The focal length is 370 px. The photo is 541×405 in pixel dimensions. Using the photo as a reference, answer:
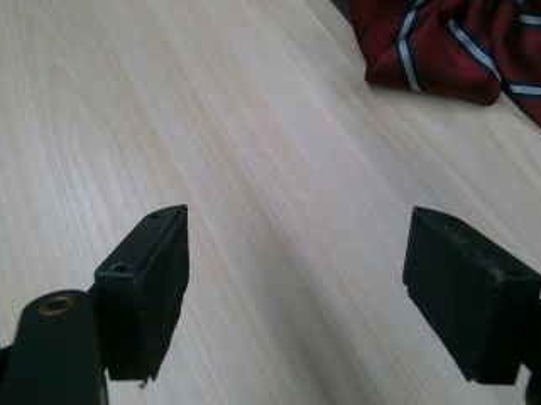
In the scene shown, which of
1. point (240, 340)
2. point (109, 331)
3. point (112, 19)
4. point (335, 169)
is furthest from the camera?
point (112, 19)

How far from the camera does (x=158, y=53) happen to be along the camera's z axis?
0.208 metres

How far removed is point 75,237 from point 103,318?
12.6cm

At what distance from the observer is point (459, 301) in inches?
3.02

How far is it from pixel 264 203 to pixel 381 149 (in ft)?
0.210

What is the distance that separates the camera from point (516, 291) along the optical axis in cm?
6.5

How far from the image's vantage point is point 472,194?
0.575 feet

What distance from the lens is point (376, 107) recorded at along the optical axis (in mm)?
191

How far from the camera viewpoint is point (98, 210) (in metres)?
0.181

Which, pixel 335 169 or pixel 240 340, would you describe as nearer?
pixel 240 340

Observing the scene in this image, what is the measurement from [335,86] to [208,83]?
0.225 ft

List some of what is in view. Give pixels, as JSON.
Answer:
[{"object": "red striped bow tie", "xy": [496, 51]}]

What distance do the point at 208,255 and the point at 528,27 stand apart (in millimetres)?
193

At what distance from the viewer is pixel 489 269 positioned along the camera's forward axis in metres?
0.068

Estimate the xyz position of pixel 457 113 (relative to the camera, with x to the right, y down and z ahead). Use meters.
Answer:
(0.095, -0.045, 0.188)

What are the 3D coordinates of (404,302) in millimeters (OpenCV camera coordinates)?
(58, 44, 161)

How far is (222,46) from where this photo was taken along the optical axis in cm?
20.7
